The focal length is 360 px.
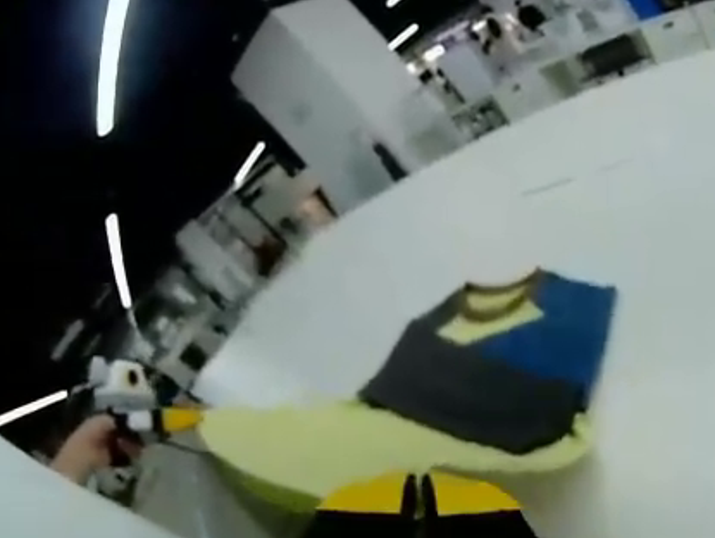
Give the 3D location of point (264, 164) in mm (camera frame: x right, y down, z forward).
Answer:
(-1429, -1578, 5267)

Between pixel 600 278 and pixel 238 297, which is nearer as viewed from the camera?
pixel 600 278

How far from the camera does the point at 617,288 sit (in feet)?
1.034

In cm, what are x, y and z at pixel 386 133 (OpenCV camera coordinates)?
(21.4, -114.9, 295.0)

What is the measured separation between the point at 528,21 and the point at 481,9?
2.544 ft

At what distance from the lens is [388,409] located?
432 mm

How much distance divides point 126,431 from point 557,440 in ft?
1.633

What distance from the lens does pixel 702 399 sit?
16.6 centimetres

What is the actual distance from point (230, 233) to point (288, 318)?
16.524 feet

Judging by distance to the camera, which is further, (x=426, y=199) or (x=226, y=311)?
(x=226, y=311)

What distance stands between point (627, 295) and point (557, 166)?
0.438 m

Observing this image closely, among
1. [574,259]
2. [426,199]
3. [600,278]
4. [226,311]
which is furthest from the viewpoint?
[226,311]

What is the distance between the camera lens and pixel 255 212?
5782 mm

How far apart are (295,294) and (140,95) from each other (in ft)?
10.890

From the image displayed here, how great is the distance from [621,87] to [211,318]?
590.8 cm

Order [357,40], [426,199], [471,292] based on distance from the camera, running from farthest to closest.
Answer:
[357,40], [426,199], [471,292]

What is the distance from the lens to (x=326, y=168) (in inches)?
140.27

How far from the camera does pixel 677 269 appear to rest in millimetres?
263

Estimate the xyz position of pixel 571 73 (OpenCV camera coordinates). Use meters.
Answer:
(1.683, -1.733, 2.383)

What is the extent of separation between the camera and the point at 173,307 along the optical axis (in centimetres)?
543.2

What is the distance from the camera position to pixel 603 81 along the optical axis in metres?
2.400

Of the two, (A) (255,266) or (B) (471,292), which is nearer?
(B) (471,292)

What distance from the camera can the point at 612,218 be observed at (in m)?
0.404
